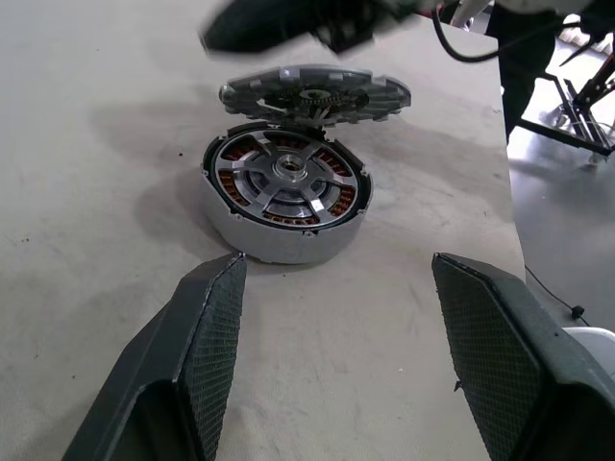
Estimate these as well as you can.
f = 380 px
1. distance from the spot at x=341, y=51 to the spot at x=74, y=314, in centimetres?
19.8 centimetres
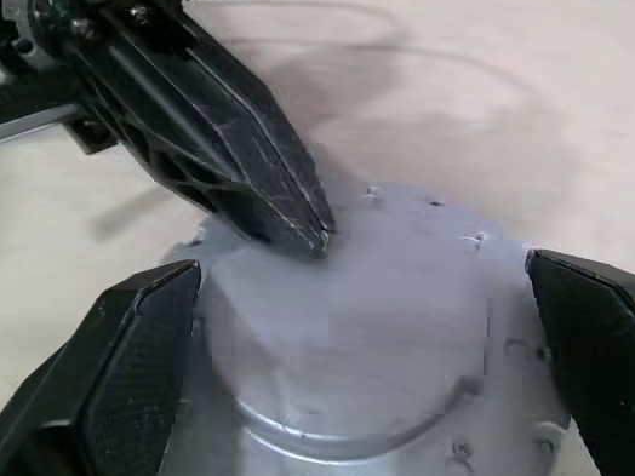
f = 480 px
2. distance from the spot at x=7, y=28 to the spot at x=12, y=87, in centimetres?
1.4 centimetres
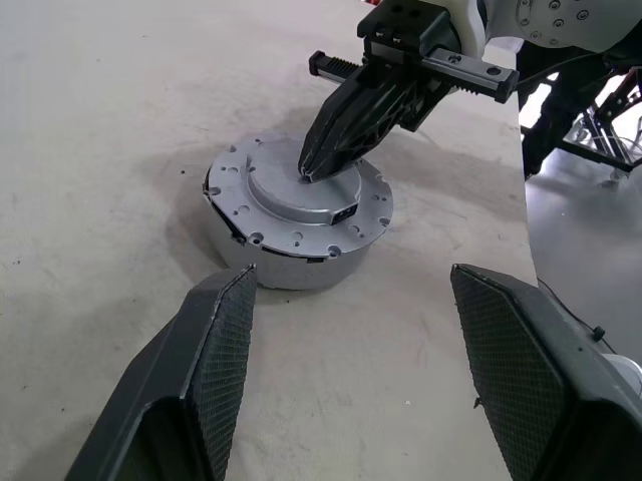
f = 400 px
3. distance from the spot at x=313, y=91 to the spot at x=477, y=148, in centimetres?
13.9 centimetres
